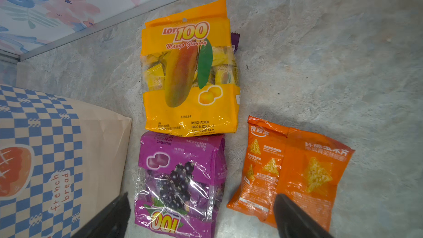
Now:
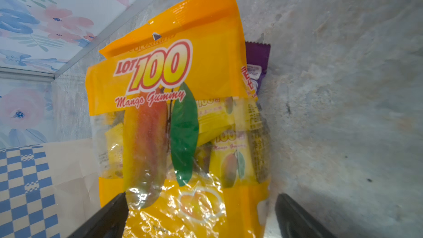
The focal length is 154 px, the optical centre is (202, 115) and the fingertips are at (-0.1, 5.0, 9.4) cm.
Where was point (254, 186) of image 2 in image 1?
[235, 86]
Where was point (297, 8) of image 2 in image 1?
[250, 21]
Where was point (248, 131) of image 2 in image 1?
[232, 65]
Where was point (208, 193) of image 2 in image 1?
[215, 87]
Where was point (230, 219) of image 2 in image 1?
[225, 97]
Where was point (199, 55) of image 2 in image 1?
[212, 28]
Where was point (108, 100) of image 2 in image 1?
[158, 46]
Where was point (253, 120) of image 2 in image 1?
[234, 60]
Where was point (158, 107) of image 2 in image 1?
[192, 48]
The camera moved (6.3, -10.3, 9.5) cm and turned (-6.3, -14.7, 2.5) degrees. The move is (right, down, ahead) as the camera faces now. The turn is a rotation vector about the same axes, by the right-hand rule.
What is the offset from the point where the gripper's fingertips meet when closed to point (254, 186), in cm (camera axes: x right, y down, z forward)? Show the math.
Same point in image 1: (235, 86)
Lens distortion: small
With the camera's turn undone = (235, 86) rotated by (6.3, 14.7, -2.5) degrees = (280, 62)
Shift in y = 62 - 186 = -124 px
Pixels from centre = 62 - 115 = -53 px
Depth = (focal length * move down - pixels from centre * move ahead) / shift = (154 * (-10.3) - (-53) * 9.5) / (-124) = (-1586.2 - (-503.5)) / (-124) = -1082.7 / (-124) = 8.7 cm
Right of the camera ~ 3.0 cm
Down from the camera ~ 3.8 cm
Offset = (right, down, depth) - fingertips = (3.0, 3.8, 8.7) - (-0.1, 5.0, 9.4) = (3.1, -1.2, -0.7) cm
If I closed now, would that point be between the fingertips? maybe
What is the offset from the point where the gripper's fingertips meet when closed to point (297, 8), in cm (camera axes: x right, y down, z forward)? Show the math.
Same point in image 1: (250, 21)
Lens distortion: small, but non-square pixels can throw off triangulation
Depth by eye ~ 12.2 cm
Right of the camera ~ 7.6 cm
Down from the camera ~ -8.0 cm
Offset = (right, down, depth) - fingertips = (7.6, -8.0, 12.2) - (-0.1, 5.0, 9.4) = (7.7, -13.0, 2.8) cm
If I closed now, would that point be between the fingertips? no
